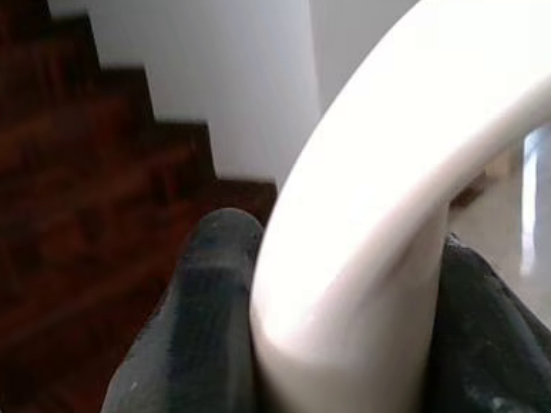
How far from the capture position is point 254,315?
62mm

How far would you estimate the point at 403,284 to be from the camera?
54 millimetres

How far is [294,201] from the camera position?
0.187ft

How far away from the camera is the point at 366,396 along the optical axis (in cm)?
6.1

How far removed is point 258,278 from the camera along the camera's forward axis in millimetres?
61

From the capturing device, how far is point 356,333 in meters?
0.057

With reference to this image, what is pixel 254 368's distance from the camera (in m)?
0.063

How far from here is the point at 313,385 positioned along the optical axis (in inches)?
2.41

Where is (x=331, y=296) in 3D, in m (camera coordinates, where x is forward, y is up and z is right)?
(0.055, -0.009, 0.005)

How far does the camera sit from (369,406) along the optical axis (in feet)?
0.204
